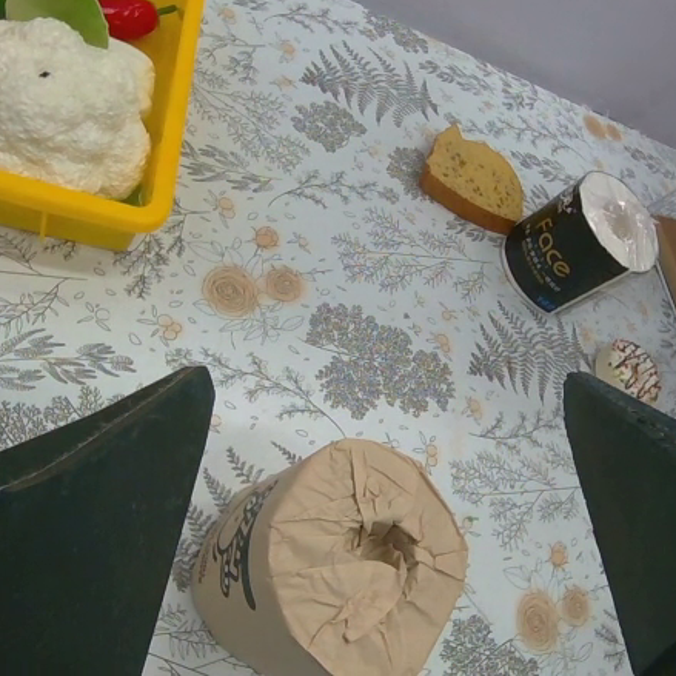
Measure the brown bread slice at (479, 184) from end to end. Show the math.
Real span ≈ 10.5 cm
Opposite edges: (431, 154), (521, 211)
Span in pixels = sqrt((521 - 431)^2 + (211 - 154)^2) = 107 px
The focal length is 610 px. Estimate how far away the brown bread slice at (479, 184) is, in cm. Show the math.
Depth = focal length * real span / span in pixels = 610 * 10.5 / 107 = 59.9 cm
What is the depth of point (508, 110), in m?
0.700
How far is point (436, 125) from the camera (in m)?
0.615
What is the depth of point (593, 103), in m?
0.826
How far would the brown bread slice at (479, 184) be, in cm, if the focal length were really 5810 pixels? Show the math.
Depth = focal length * real span / span in pixels = 5810 * 10.5 / 107 = 570.1 cm
